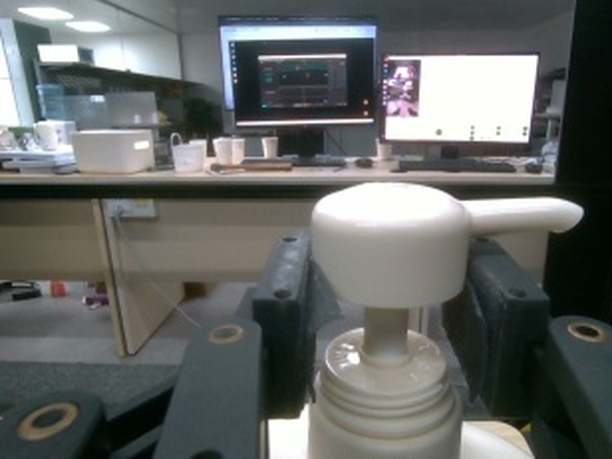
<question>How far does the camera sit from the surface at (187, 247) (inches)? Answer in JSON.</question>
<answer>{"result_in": 64.3}</answer>
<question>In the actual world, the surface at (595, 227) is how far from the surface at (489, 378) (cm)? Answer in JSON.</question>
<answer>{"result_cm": 124.4}</answer>
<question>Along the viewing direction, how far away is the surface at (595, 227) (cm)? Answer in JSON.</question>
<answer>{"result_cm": 107.9}</answer>
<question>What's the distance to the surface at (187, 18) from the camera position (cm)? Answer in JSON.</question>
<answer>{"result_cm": 407.4}</answer>
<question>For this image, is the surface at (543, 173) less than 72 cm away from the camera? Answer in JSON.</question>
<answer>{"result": false}</answer>
